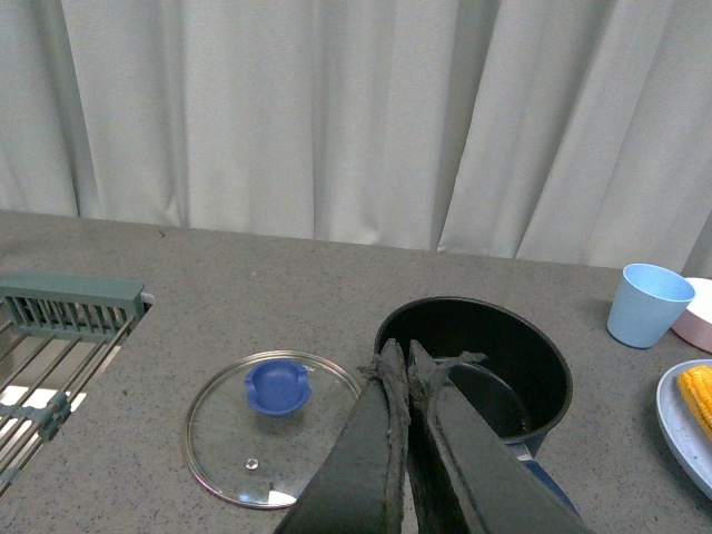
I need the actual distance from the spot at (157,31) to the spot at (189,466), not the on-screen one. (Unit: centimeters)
That's roughly 53.2 cm.
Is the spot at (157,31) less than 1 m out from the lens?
yes
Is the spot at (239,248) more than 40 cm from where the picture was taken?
yes
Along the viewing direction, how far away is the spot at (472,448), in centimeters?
Roughly 6.7 cm from the viewpoint.
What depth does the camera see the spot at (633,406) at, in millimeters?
About 464 mm.
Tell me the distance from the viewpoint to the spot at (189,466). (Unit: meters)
Depth: 0.365 m.
